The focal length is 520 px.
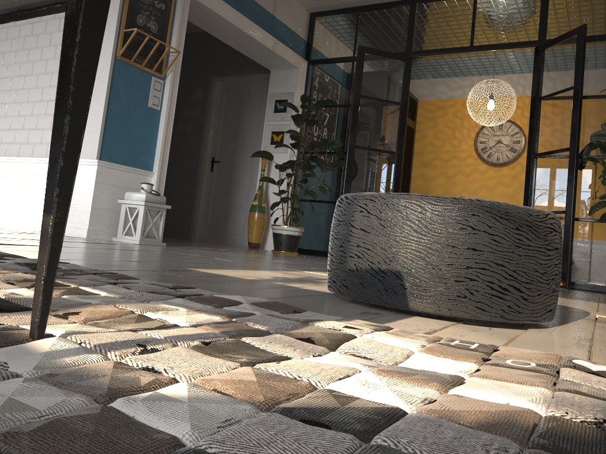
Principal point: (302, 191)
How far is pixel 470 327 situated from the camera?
1.37 m

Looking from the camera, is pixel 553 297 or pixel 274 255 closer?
pixel 553 297

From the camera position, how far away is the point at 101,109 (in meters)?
3.98

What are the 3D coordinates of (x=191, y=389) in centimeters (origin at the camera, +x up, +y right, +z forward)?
(-19, -11, 50)

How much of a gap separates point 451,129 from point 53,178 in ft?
26.4

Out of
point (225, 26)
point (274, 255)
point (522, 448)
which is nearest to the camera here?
point (522, 448)

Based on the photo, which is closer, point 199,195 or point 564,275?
point 564,275

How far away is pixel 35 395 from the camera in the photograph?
0.44 meters

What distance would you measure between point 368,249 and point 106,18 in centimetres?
102

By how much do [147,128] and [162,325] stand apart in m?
3.79

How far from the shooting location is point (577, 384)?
2.31 feet

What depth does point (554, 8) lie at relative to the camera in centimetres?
514

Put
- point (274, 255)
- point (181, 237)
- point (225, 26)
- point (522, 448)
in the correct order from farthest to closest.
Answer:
point (181, 237) > point (225, 26) > point (274, 255) > point (522, 448)

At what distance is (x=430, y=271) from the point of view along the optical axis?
1395mm

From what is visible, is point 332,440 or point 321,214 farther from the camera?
point 321,214

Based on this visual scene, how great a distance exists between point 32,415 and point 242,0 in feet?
17.8

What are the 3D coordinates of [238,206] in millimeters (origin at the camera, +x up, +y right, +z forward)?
(-205, -858, 6996)

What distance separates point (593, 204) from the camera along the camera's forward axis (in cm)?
475

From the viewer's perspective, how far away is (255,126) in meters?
7.03

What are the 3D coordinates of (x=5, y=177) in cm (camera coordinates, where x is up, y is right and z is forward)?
(12, -257, 453)

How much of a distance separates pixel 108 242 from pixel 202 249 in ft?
2.95

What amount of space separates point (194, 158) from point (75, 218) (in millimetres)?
3405

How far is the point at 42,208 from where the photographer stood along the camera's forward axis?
4.22 m
